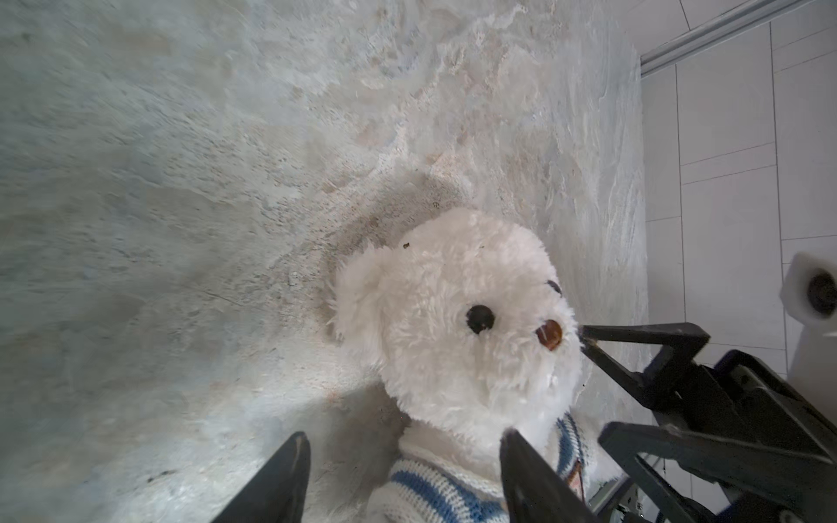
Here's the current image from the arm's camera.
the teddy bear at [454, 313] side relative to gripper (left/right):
right
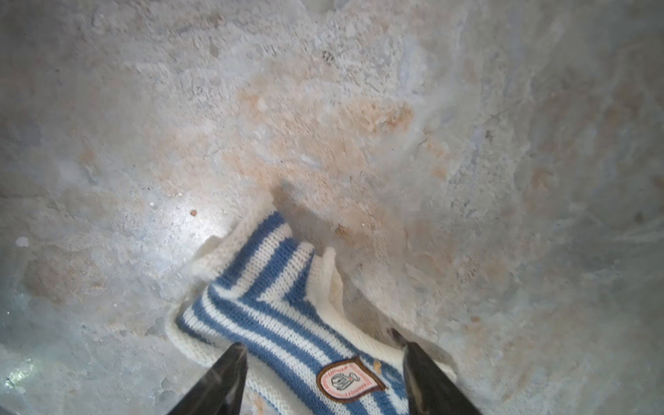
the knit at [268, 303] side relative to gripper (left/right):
left
